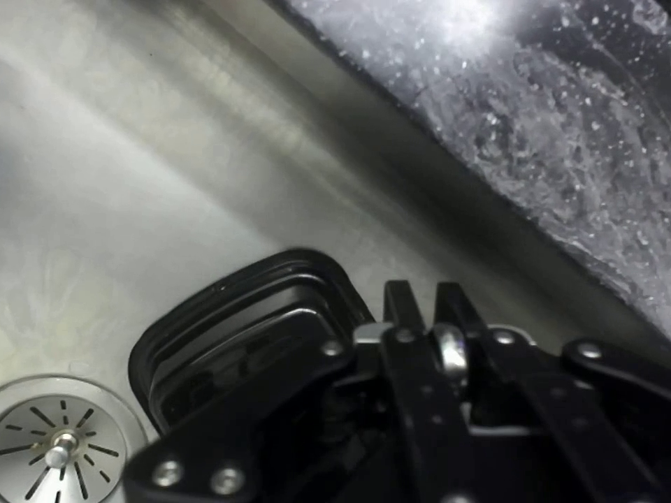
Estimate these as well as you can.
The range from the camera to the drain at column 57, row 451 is 13.3 inches.
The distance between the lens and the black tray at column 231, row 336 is 11.5 inches.
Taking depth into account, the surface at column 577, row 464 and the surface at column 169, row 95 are 11.5 inches apart.
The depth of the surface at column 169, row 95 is 12.0 inches.
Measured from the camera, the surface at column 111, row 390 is 13.2 inches away.
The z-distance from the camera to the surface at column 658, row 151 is 7.6 inches.
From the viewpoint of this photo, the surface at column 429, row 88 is 6.9 inches away.
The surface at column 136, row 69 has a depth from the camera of 11.8 inches.
